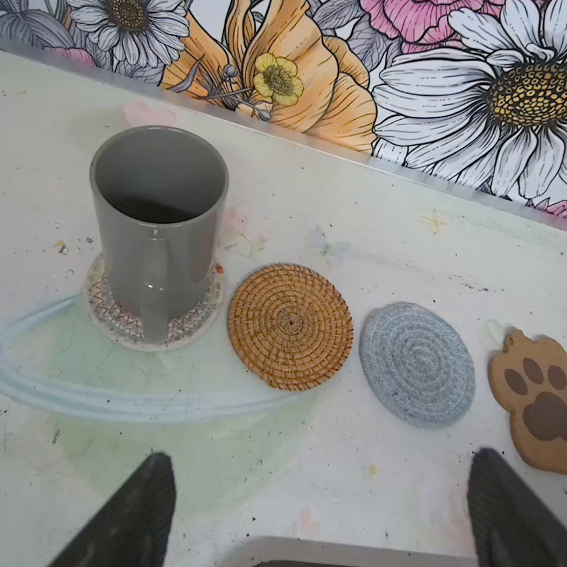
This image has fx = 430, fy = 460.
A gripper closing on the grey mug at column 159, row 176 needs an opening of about 7.2 cm.
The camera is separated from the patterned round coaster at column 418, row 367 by 37.7 cm.
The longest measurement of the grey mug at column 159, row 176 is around 12.8 cm.
